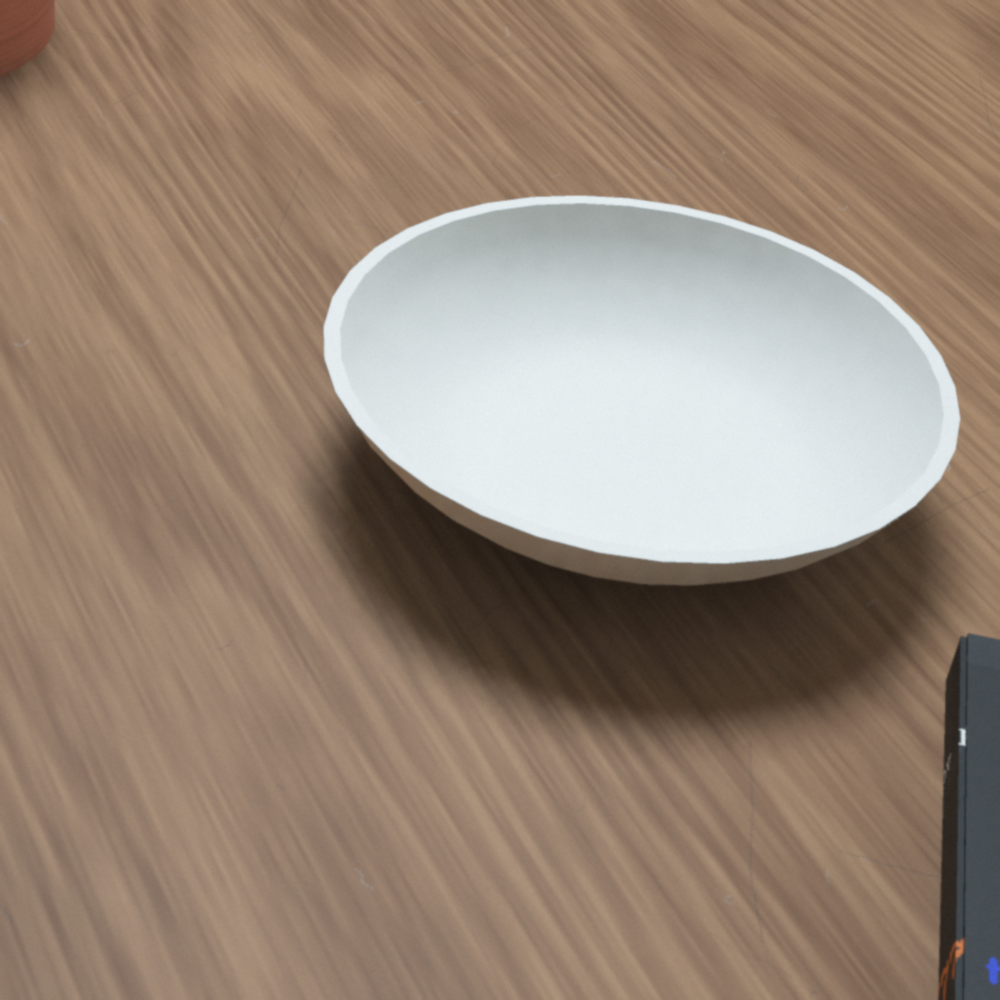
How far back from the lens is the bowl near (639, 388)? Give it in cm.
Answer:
Maybe 40.8 cm.
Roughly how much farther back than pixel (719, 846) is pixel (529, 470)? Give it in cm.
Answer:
My estimate is 6.6 cm.
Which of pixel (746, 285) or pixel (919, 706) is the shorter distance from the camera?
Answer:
Closer: pixel (919, 706)
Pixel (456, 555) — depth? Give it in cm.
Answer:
Depth: 36.6 cm.
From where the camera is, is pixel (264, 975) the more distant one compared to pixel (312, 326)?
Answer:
no
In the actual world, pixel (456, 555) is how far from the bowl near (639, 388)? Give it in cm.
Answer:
They're about 6.5 cm apart.
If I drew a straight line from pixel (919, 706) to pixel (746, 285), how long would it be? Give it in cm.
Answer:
approx 11.0 cm
